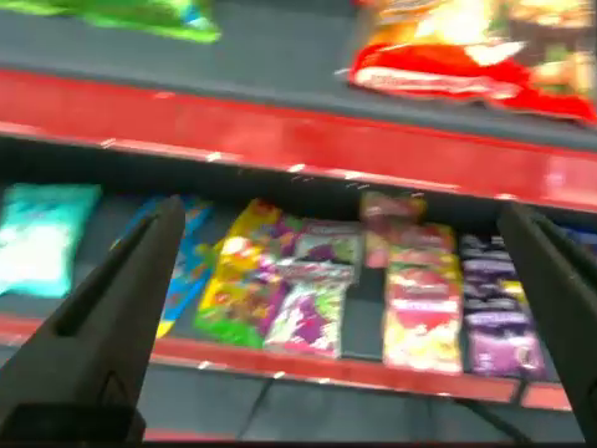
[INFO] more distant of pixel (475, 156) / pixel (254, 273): pixel (254, 273)
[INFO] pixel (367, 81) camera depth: 11.2 inches
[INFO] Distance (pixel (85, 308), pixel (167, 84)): 8.4 inches
